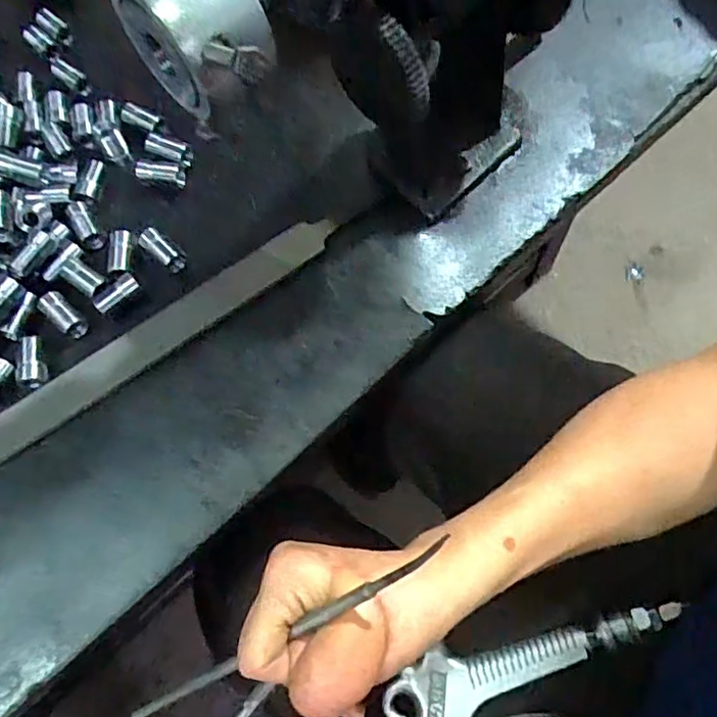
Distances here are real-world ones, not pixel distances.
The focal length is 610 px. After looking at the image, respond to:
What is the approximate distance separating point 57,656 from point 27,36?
390mm

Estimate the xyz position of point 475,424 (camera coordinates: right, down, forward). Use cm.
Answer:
(6.9, 3.9, 36.2)

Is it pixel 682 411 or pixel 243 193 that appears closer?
pixel 682 411

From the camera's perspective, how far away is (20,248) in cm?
33.1

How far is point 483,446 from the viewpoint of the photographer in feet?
1.211

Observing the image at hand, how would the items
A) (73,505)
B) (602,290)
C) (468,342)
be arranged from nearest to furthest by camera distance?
1. (73,505)
2. (468,342)
3. (602,290)

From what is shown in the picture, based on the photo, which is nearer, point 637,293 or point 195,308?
point 195,308

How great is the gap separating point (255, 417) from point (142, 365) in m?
0.067

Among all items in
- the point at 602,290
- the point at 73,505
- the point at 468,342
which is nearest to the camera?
the point at 73,505

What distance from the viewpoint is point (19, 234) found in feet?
1.103

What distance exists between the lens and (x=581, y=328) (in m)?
1.006

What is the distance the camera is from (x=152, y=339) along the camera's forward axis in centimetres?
33.3

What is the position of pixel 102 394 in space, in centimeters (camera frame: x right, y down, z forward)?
(-13.4, 1.9, 32.3)

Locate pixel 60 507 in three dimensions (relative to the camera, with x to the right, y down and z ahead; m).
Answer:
(-0.150, 0.075, 0.309)

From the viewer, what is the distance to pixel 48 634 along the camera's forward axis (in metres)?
0.287

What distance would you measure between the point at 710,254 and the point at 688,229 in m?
0.057

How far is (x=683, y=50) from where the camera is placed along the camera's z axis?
16.08 inches

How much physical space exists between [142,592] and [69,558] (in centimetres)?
4.0

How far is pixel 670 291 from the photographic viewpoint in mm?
1033

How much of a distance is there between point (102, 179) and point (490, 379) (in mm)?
258

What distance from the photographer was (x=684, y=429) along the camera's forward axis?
318 mm

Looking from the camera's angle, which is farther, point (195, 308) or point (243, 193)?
point (243, 193)

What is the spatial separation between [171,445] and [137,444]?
0.057 ft
